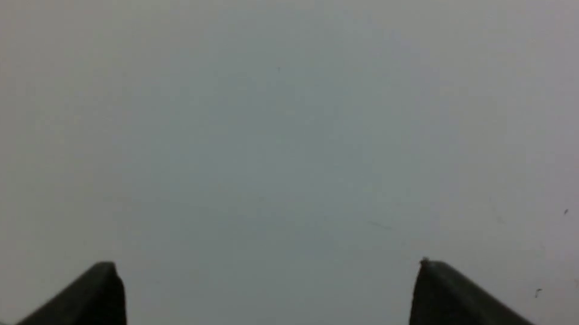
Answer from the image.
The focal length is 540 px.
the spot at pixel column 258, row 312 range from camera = 34 cm.
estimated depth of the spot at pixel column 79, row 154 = 32 cm.
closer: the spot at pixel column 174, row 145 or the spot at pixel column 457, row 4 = The spot at pixel column 457, row 4.
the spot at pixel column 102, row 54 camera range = 29 cm.
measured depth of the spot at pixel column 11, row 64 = 31 cm.
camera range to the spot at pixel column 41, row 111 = 31 cm.
